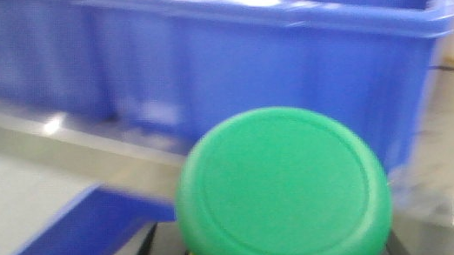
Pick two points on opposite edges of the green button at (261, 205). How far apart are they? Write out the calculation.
Physical size ≈ 4.1 cm
Edge pixels: (176, 205), (390, 205)
Apparent size = 390 - 176 = 214 px
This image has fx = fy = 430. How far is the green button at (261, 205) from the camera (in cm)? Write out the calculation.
Distance from the camera = focal length × physical size / apparent size = 430 × 4.1 / 214 = 8.2 cm
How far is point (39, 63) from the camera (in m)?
0.528
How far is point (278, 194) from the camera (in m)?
0.083
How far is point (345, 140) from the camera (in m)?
0.091
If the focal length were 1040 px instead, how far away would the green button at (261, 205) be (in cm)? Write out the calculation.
Distance from the camera = focal length × physical size / apparent size = 1040 × 4.1 / 214 = 19.9 cm
